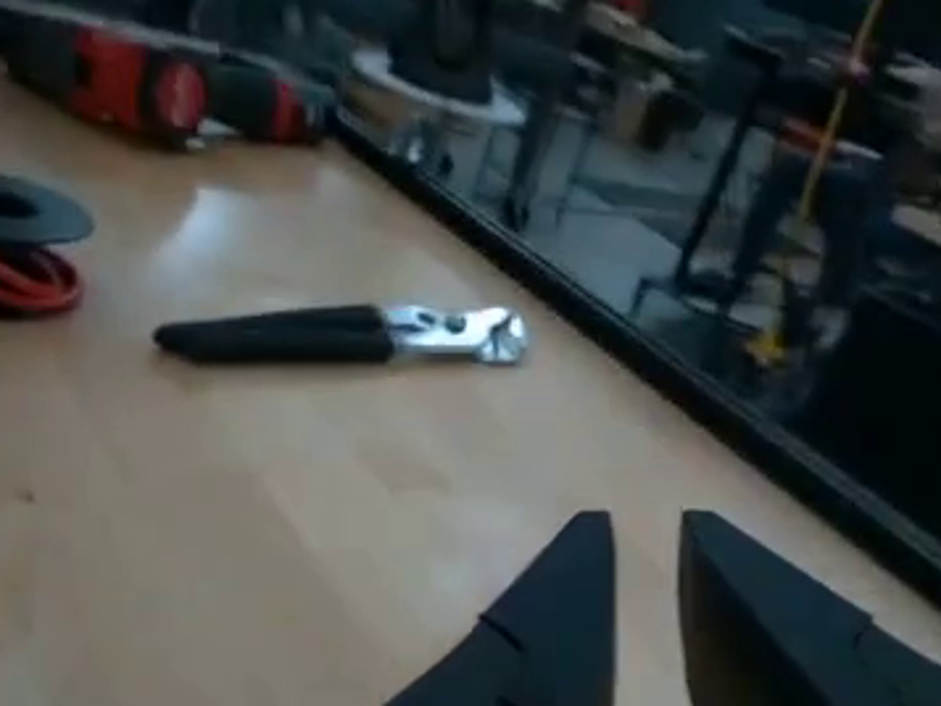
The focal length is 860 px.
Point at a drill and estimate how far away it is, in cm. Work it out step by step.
Pixel: (143, 85)
Edge pixels: (155, 140), (175, 48)
Apparent size = sqrt((175 - 155)^2 + (140 - 48)^2) = 94 px
True size ≈ 5.8 cm
Depth = focal length * true size / apparent size = 860 * 5.8 / 94 = 53.1 cm
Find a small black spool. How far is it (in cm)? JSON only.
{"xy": [3, 214], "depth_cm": 34.6}
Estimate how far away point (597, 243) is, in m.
3.66
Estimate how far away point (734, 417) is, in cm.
47.7
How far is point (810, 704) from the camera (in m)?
0.06
